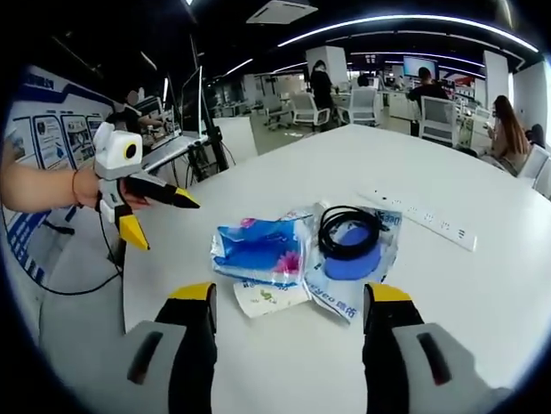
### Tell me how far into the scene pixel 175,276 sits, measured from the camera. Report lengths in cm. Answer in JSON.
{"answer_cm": 30.2}

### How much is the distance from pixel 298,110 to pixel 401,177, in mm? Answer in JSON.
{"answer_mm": 2981}

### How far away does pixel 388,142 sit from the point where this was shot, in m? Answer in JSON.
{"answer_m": 0.646}

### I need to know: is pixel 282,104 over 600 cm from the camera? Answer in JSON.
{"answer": false}

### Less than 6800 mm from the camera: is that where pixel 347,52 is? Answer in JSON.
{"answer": true}

